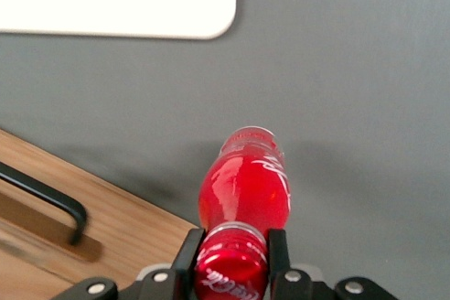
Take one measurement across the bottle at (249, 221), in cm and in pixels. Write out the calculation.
Physical size ≈ 4.4 cm
Edge pixels: (200, 219), (285, 224)
Size in pixels = sqrt((285 - 200)^2 + (224 - 219)^2) = 85 px
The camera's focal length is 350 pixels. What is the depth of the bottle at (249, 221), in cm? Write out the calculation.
Distance = focal length * physical size / size in pixels = 350 * 4.4 / 85 = 18.1 cm
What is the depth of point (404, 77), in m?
0.396
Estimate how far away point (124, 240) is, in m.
0.339
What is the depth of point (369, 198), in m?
0.423
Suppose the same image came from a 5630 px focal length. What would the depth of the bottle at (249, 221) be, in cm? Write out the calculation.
Distance = focal length * physical size / size in pixels = 5630 * 4.4 / 85 = 291.4 cm
